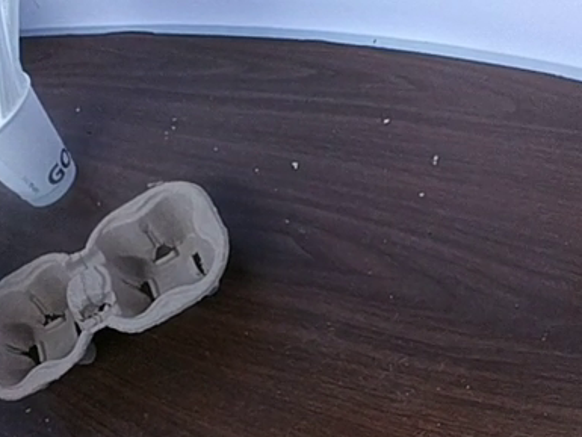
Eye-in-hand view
Next: the point at (469,266) or the point at (543,0), which is closer to the camera?
the point at (469,266)
The point at (496,339) or the point at (272,245): which one is farther away from the camera?
the point at (272,245)
Would you say the point at (310,14) is behind the point at (398,117), depth-wise, from the camera's view? Write 1 for yes and 0 for no.
1
How far back from the lens is the point at (138,304)? A rough figure will do.
about 14 inches
need distance the point at (543,0) to the point at (138,304)
A rough figure will do.
about 17 inches
Estimate, in the real 3D scene, the distance from the point at (496,339) to the point at (310,14). A rough figure will do.
about 15 inches
how far between the point at (398,117) and the point at (469,266)
A rough figure will do.
about 6 inches
